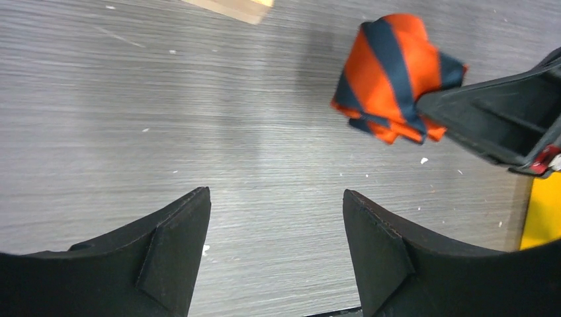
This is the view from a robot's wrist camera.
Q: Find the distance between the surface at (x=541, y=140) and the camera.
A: 17.9 cm.
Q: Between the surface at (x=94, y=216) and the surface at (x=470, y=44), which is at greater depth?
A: The surface at (x=470, y=44).
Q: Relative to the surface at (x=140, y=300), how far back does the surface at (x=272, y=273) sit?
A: 24.2 cm.
